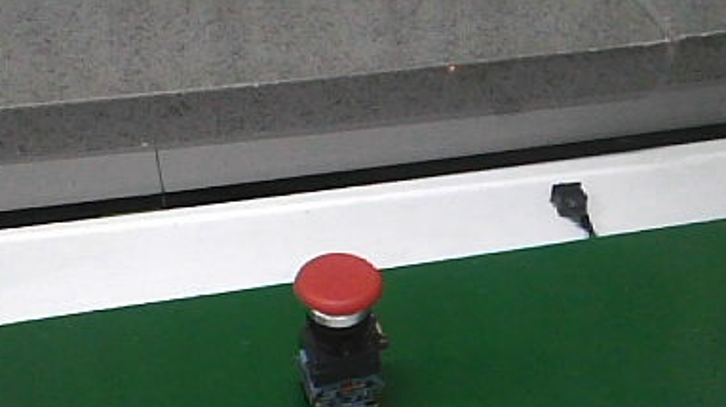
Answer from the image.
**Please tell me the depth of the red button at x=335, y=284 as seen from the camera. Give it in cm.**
Around 39.2 cm.

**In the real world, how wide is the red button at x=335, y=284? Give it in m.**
Around 0.036 m.

